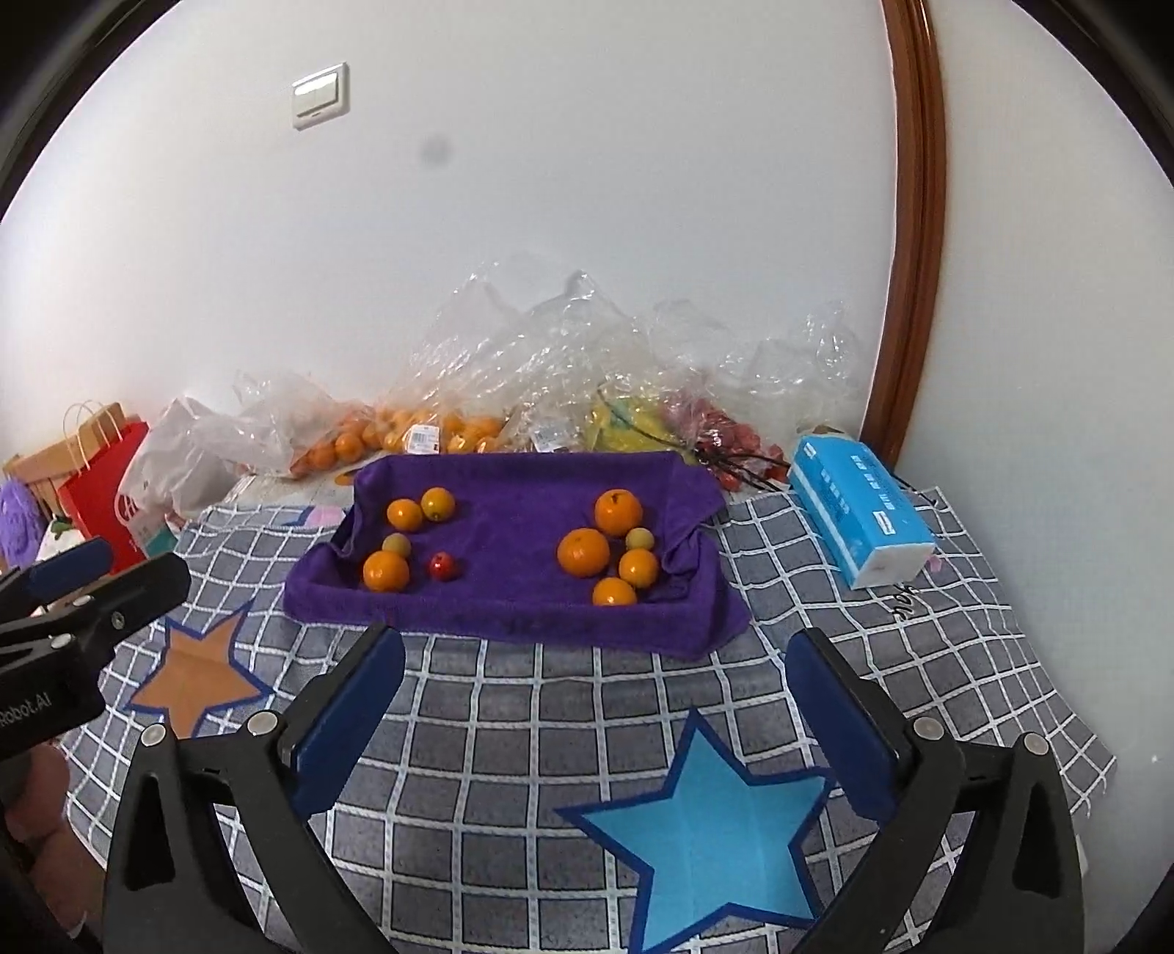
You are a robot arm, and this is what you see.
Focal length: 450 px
If we keep only the pixel columns to the left of the small red fruit near (442,568)'s center, is the blue tissue pack's center kept?
(A) no
(B) yes
Answer: (A) no
If the blue tissue pack is going to bump into the small red fruit near (442,568) by moving sideways, it has to move which way in the picture, left or right?
(A) right
(B) left
Answer: (B) left
